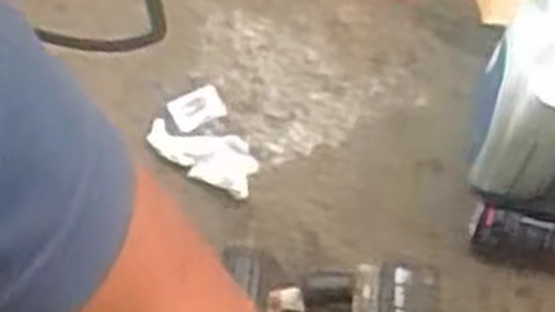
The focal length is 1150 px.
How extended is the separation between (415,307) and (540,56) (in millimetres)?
362

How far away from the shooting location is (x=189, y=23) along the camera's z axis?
5.656 feet

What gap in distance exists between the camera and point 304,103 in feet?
5.280

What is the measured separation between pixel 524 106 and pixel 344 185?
302 millimetres

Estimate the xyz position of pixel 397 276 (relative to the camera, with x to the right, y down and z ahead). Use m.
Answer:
(0.145, 0.146, 1.422)

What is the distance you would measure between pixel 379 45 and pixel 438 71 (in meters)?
0.094

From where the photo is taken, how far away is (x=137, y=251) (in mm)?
291

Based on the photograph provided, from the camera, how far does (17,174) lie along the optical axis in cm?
25.9

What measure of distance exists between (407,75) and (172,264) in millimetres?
1345

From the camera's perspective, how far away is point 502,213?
4.892 ft

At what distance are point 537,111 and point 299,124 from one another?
0.365 metres

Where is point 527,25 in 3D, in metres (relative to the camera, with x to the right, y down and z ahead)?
(0.301, -0.157, 1.389)

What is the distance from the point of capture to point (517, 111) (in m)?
1.371

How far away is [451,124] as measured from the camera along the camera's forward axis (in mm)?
1576

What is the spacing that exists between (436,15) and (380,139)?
0.207 metres

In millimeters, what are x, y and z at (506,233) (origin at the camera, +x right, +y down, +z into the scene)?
(292, 98, 1493)

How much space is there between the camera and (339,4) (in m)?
1.663

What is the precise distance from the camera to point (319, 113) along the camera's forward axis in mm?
1612
